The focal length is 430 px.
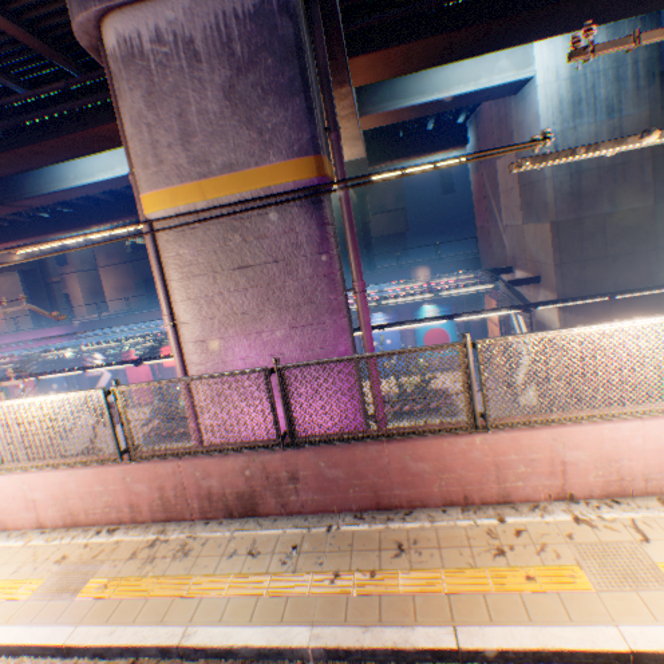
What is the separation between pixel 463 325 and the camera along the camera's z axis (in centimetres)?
2742

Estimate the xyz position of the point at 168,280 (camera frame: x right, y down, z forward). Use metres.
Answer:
(-2.97, -0.94, 7.47)

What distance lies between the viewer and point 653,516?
5.30 metres

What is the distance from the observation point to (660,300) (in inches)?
614

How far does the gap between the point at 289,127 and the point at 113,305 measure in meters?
54.1

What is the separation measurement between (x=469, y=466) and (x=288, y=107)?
5.79m

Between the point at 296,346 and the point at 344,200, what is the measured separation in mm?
2708

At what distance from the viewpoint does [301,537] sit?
228 inches

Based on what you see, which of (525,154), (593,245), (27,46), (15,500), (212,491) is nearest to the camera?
(212,491)

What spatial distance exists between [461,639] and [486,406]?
2.46 meters

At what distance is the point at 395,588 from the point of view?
4.78 metres

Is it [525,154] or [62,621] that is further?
[525,154]

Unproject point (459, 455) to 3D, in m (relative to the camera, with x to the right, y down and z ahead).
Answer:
(1.62, 1.58, 5.74)

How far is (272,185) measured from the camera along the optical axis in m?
6.74

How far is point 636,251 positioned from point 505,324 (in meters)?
8.72

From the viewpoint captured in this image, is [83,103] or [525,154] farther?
[525,154]

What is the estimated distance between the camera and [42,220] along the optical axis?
29061 millimetres

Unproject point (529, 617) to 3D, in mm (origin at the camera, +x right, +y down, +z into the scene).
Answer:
(1818, 2653, 4255)

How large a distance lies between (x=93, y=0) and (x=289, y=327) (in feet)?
19.8

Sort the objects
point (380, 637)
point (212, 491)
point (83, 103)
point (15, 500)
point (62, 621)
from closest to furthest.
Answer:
point (380, 637) < point (62, 621) < point (212, 491) < point (15, 500) < point (83, 103)

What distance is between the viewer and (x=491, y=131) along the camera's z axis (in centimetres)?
2019

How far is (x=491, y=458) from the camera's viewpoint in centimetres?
570

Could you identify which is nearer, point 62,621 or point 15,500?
point 62,621
